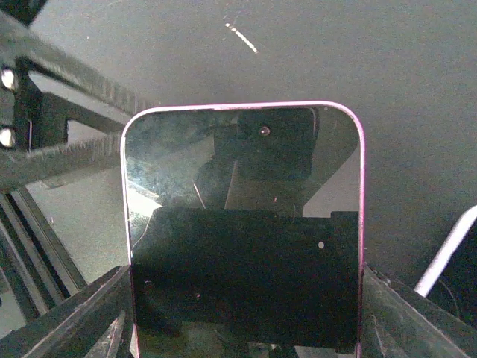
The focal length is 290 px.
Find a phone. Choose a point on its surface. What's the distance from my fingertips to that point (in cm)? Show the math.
Where the fingertips would meet: pixel (243, 281), depth ≈ 9.6 cm
Phone: pixel (244, 194), depth ≈ 8.7 cm
Ahead = object depth - fingertip depth = 8.7 - 9.6 = -0.9 cm
Right of the fingertips ≈ 0.0 cm
Down from the fingertips ≈ -2.9 cm
Straight-line distance = √(ahead² + right² + down²) = √((-0.9)² + 0.0² + (-2.9)²) = 3.0 cm
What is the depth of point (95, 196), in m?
0.238
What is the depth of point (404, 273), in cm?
14.9
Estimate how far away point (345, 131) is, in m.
0.083
